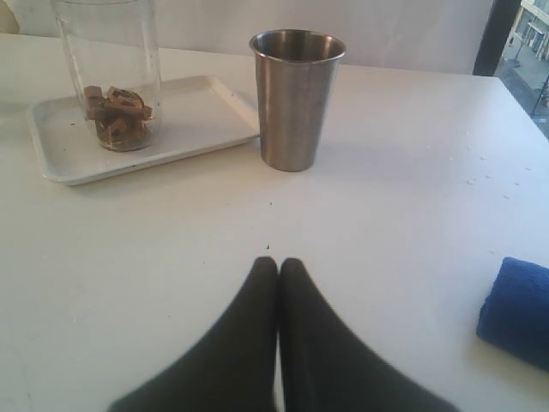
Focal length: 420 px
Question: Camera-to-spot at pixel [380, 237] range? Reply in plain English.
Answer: Roughly 14.9in.

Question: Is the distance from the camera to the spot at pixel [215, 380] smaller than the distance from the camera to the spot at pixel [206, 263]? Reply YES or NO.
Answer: YES.

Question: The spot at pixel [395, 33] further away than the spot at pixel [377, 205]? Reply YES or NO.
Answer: YES.

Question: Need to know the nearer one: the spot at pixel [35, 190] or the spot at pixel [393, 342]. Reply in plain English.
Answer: The spot at pixel [393, 342] is closer.

